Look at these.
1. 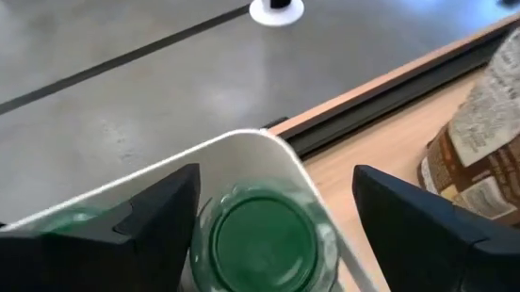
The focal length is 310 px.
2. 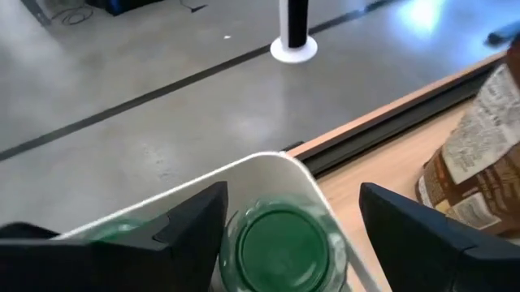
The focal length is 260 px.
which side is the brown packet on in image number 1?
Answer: right
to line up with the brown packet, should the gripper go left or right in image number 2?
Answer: right
